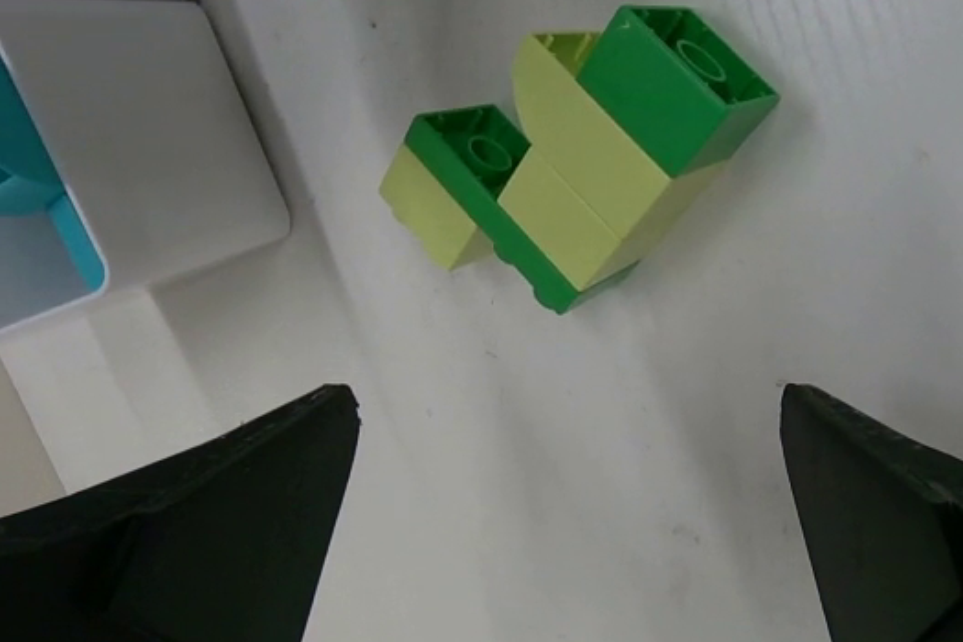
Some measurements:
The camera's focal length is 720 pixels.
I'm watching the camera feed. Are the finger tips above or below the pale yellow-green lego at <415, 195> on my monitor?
below
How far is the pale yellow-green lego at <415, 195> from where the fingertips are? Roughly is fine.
8 centimeters
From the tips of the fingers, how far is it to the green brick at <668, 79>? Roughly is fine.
7 centimeters
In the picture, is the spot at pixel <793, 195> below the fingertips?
no
